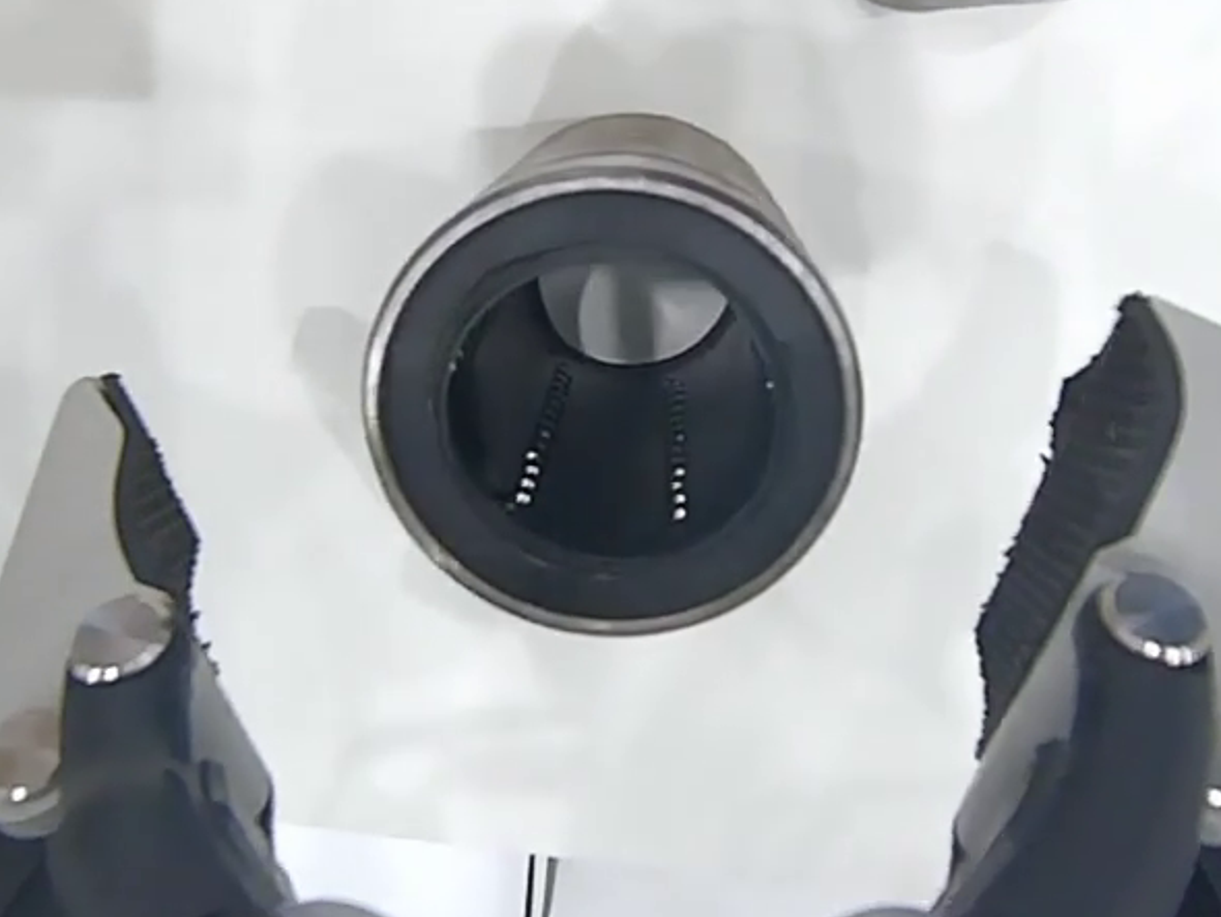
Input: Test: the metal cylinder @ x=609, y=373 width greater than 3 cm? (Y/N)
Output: Y
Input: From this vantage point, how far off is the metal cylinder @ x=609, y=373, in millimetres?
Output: 165
